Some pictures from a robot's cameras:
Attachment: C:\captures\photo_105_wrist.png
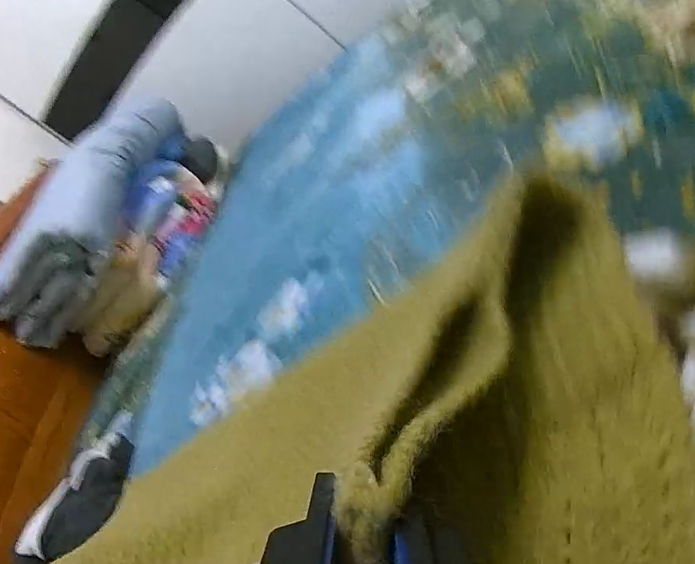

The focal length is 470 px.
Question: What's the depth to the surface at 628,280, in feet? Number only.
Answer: 0.5

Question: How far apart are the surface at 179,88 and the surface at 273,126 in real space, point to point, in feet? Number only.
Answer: 2.1

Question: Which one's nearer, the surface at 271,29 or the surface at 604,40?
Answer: surface at 604,40

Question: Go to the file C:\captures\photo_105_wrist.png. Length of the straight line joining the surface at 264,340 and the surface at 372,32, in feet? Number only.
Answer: 3.6

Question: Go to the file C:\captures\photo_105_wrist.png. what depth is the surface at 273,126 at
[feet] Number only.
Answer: 4.4

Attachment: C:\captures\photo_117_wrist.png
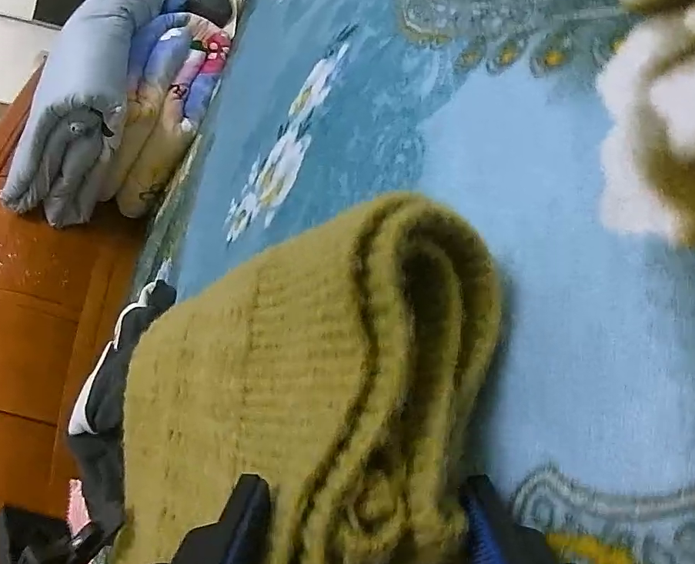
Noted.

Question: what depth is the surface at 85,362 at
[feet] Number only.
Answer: 3.2

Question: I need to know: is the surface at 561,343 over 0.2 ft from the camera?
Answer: Yes

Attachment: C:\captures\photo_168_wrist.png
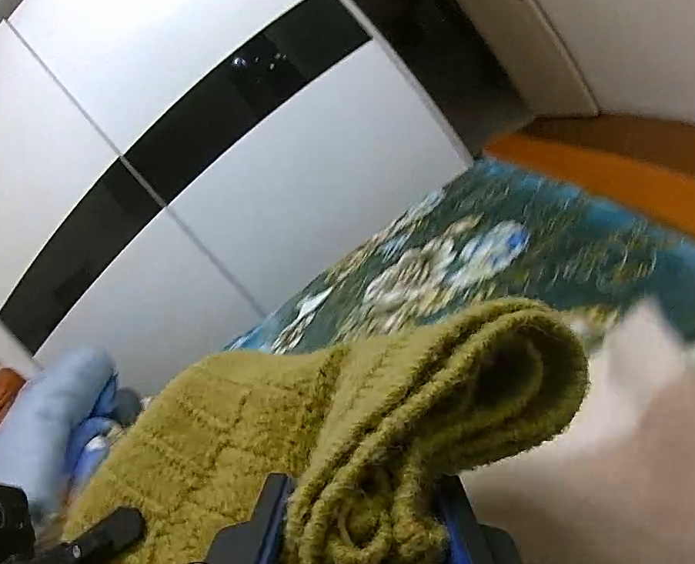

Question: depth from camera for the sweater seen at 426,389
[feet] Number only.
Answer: 0.3

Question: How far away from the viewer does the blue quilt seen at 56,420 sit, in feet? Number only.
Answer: 3.9

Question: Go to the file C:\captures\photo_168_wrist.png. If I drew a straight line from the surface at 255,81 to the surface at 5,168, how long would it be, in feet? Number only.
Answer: 3.8

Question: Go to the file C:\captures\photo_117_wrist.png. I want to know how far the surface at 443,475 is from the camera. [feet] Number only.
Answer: 0.3

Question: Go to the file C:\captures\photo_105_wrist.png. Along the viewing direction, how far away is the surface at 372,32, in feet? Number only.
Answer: 4.0

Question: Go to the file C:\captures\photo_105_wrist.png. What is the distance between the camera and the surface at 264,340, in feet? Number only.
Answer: 1.5

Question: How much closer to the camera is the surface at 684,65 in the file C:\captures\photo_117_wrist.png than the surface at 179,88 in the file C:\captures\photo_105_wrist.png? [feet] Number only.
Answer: 5.2

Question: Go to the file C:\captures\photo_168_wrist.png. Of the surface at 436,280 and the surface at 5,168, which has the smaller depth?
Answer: surface at 436,280

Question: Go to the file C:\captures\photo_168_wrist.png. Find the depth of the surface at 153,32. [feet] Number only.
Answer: 5.1

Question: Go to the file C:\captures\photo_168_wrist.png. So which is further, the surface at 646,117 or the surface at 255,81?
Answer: surface at 646,117

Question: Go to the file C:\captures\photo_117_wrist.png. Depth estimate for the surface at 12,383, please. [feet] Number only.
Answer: 2.8

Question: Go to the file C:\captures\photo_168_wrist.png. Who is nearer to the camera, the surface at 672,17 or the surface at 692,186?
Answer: surface at 692,186

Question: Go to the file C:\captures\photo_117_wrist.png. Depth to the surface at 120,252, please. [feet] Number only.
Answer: 3.7

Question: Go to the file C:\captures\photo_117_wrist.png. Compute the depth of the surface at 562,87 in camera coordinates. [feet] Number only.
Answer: 0.4

